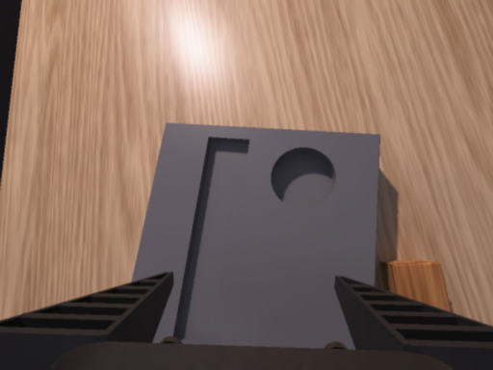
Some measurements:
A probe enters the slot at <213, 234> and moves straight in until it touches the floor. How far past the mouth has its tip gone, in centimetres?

0.7

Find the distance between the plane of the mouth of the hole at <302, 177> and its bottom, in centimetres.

1.2

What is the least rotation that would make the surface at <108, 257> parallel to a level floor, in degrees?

0

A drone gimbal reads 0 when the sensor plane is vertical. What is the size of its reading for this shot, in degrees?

74

